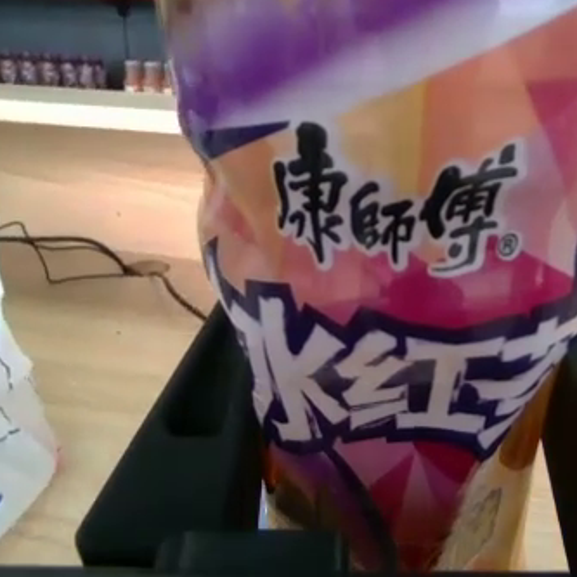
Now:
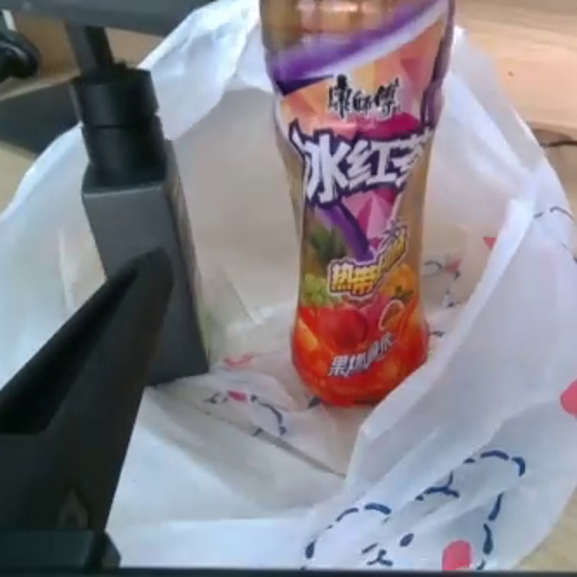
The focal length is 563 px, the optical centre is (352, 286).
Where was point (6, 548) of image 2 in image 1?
on the gripper
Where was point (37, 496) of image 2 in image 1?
on the gripper
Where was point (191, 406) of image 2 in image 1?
out of view
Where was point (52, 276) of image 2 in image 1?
out of view
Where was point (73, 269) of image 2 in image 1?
out of view
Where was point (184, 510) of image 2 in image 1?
out of view
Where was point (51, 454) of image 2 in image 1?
on the gripper
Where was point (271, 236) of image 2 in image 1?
out of view
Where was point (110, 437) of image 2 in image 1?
on the gripper
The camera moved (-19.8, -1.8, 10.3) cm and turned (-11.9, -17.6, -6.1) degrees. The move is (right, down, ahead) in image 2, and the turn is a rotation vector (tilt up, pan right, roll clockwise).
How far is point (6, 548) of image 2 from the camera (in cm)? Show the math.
In image 1: it moves with the camera, so can't triangulate
Depth ≈ 5.7 cm
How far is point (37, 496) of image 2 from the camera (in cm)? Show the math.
In image 1: it moves with the camera, so can't triangulate
Depth ≈ 6.6 cm
